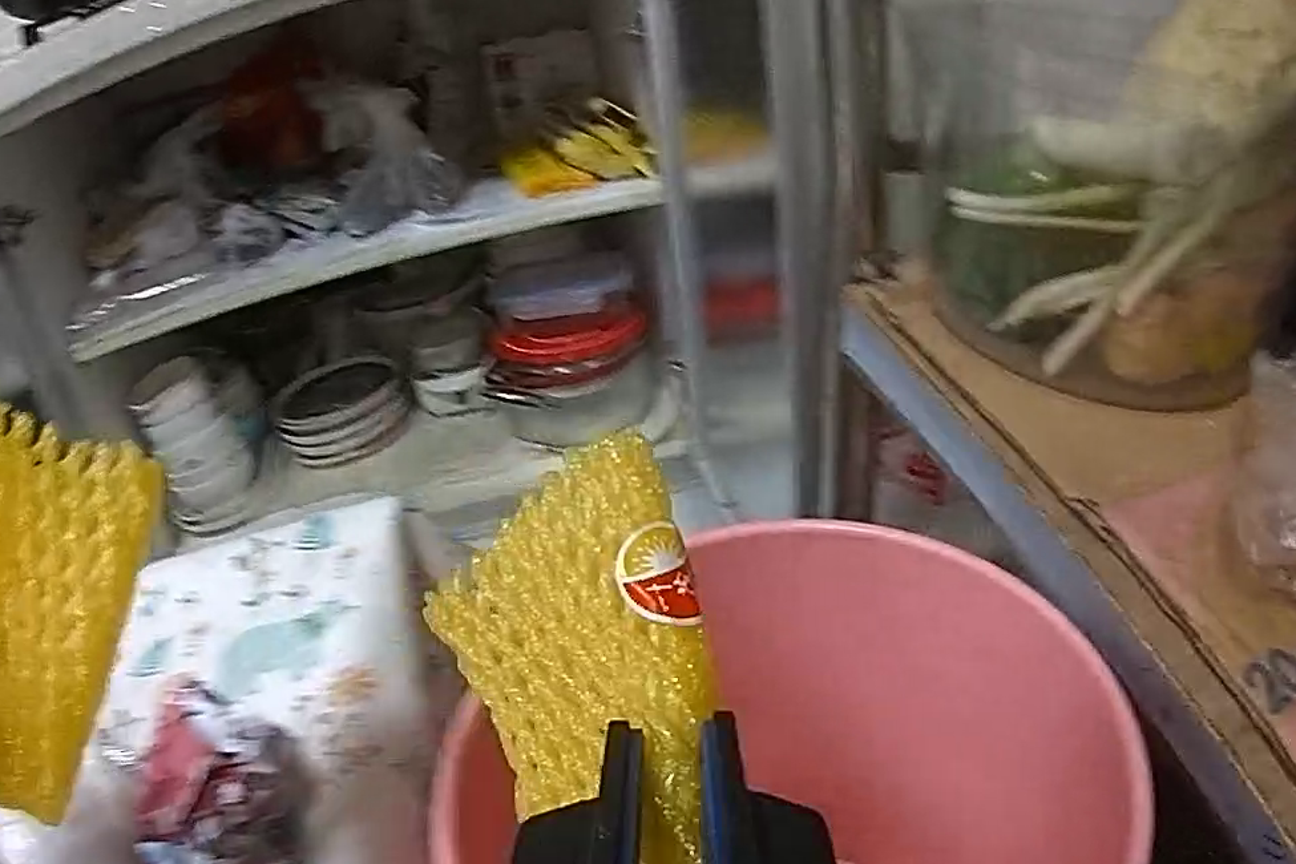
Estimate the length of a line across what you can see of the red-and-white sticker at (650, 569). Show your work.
Physical size ≈ 1.7 cm
Edges: (639, 528), (667, 626)
Size in pixels = sqrt((667 - 639)^2 + (626 - 528)^2) = 102 px
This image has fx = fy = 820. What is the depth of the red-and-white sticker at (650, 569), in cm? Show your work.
Depth = focal length * physical size / size in pixels = 820 * 1.7 / 102 = 13.7 cm
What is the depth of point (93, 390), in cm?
86.2
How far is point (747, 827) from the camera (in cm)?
9.4
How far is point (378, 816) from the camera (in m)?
0.245
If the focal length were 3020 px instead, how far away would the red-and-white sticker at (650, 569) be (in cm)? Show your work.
Depth = focal length * physical size / size in pixels = 3020 * 1.7 / 102 = 50.3 cm
